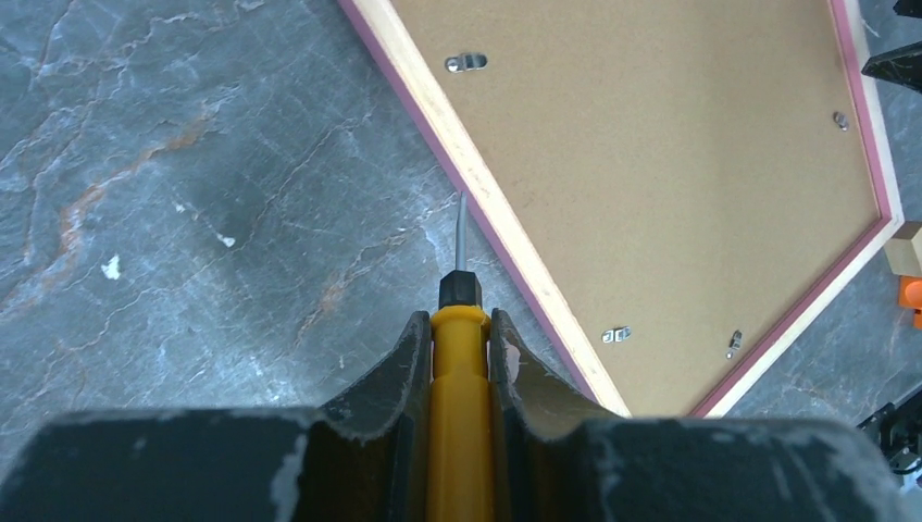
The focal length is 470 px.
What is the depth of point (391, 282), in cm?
25.8
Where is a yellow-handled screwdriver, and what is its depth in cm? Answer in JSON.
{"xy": [459, 497], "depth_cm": 8.3}
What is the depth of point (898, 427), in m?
0.495
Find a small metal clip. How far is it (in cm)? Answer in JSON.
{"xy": [472, 60], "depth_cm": 24.8}
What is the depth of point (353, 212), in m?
0.244
